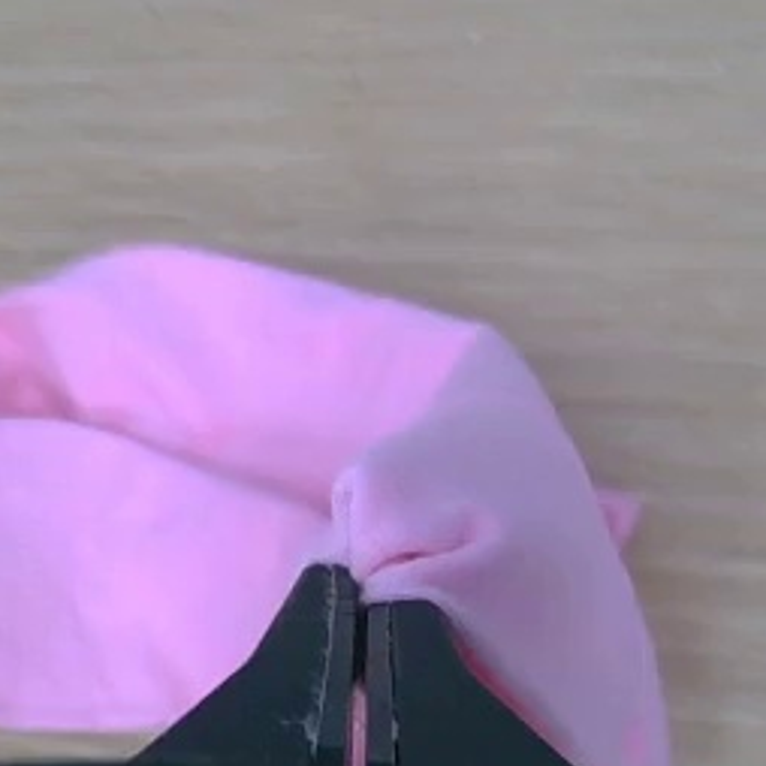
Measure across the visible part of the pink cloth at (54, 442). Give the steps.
Real span ≈ 17.6 cm
Edge pixels: (31, 724), (69, 268)
Span in pixels = √((69 - 31)² + (724 - 268)²) = 458 px
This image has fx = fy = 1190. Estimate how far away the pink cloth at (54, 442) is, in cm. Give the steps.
Distance from the camera = focal length · real span / span in pixels = 1190 · 17.6 / 458 = 45.7 cm
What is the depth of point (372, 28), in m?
0.513
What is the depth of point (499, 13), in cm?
49.9
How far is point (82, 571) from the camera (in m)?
0.438
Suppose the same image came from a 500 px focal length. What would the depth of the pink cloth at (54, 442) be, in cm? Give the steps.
Distance from the camera = focal length · real span / span in pixels = 500 · 17.6 / 458 = 19.2 cm
